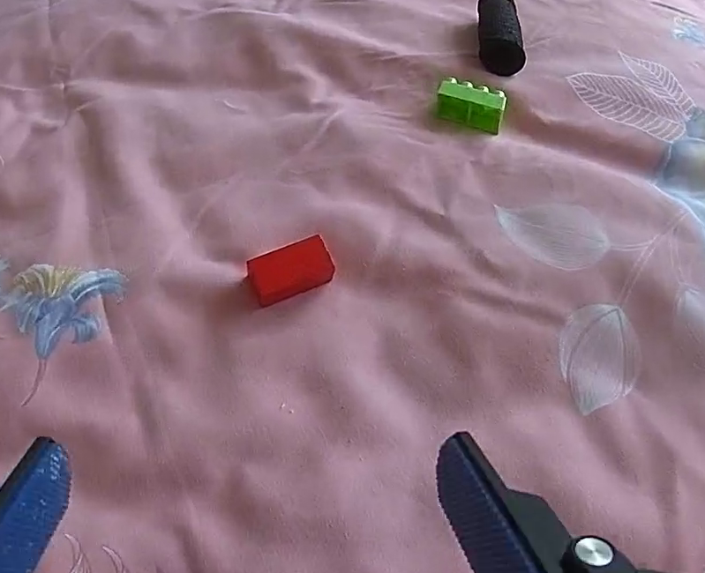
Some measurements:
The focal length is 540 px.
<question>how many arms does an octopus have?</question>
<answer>An octopus has eight arms.</answer>
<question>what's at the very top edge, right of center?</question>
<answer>a black textured cylinder</answer>
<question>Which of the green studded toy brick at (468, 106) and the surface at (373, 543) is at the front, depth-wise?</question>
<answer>surface at (373, 543)</answer>
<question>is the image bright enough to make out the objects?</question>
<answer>Yes, the light is soft but everything on the fabric is easy to make out.</answer>
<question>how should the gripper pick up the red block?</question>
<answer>Close the jaws across its narrower sides and avoid pinching the fabric underneath.</answer>
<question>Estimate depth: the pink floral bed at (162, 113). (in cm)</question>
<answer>35.3</answer>
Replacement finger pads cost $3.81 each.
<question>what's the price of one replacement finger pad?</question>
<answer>One replacement finger pad costs $3.81.</answer>
